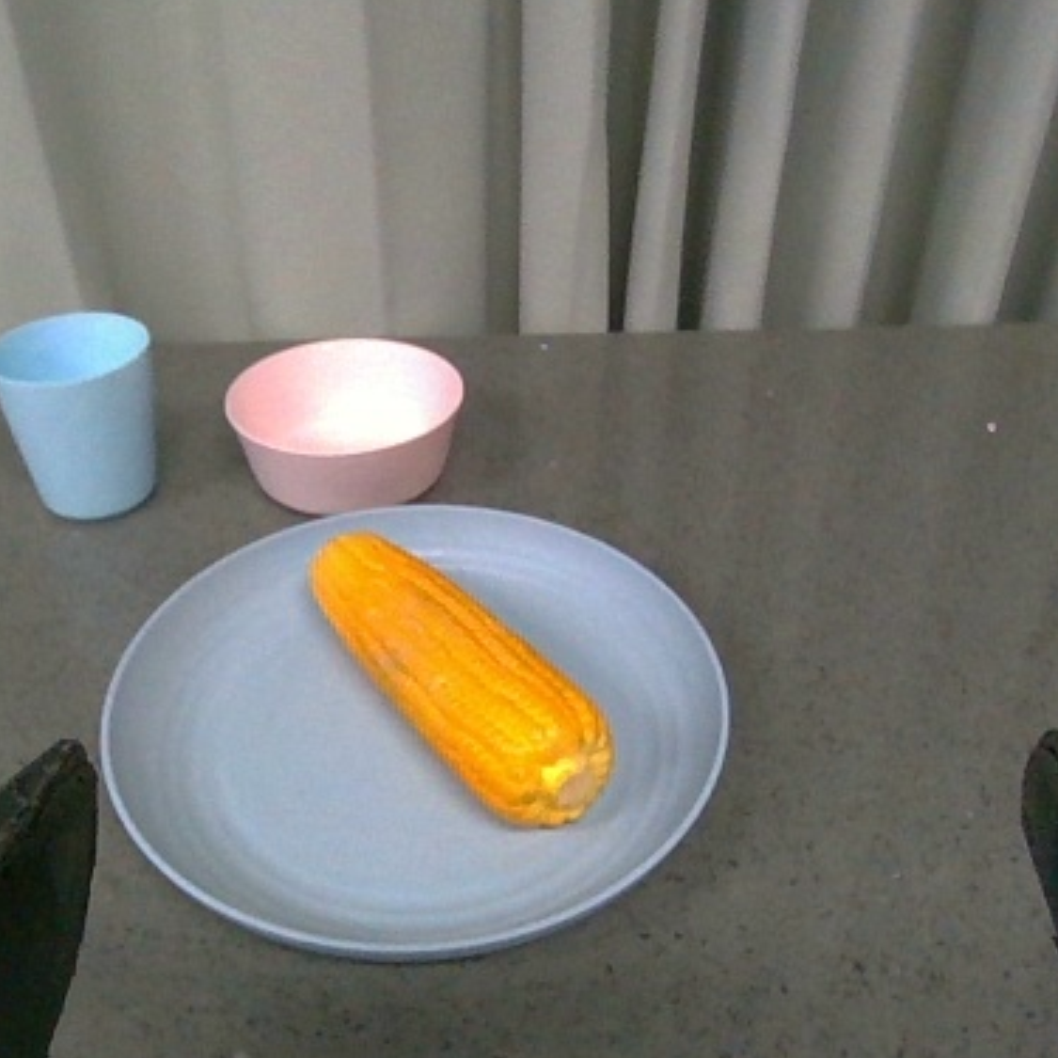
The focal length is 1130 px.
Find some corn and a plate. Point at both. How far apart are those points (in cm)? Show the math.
Corn: at (461, 675), depth ≈ 38.7 cm
Plate: at (294, 788), depth ≈ 39.9 cm
Offset across the image ≈ 7.2 cm
Depth offset = 39.9 - 38.7 = 1.2 cm
Total distance = √(offset across the image² + depth offset²) = √(7.2² + 1.2²) = 7.3 cm
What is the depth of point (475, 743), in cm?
37.4
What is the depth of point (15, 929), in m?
0.083
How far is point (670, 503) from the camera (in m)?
0.561
